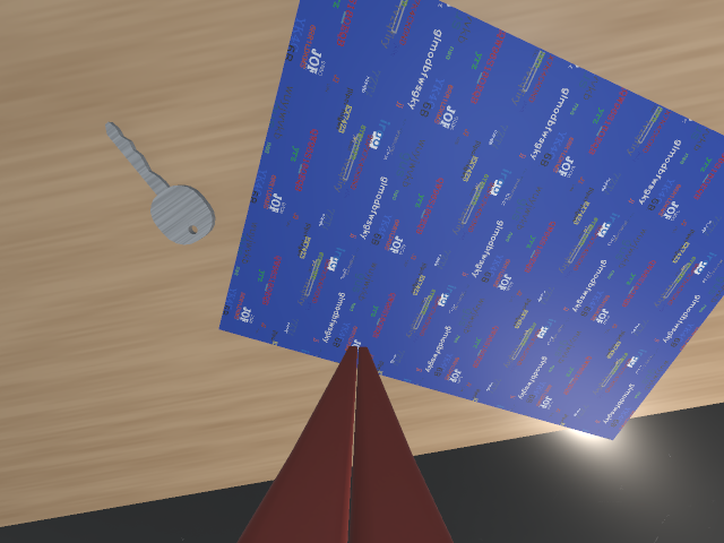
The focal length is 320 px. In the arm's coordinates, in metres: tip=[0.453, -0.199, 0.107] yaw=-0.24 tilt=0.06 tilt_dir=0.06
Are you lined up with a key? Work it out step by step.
Key: at (169, 200)
Going straight down, the gripper lands at: (356, 327)
Error right in the image ≈ -0.082 m
Error up in the image ≈ 0.052 m
Image right, in the arm's axes = (cos(yaw), sin(yaw)) = (cos(-0.24), sin(-0.24)) = (0.971, -0.238)
Image up, in the arm's axes = (-sin(yaw), cos(yaw)) = (0.238, 0.971)
Move = error right × image right + error up × image up = -0.082 × (0.971, -0.238) + 0.052 × (0.238, 0.971) = (-0.067, 0.070) m
New position = tip + move = (0.453, -0.199) + (-0.067, 0.070) = (0.386, -0.129) m
Length of the move = √((-0.067)² + 0.070²) = 0.097 m
Lined up (within 0.02 m)? 0.097 ≥ 0.02, so no
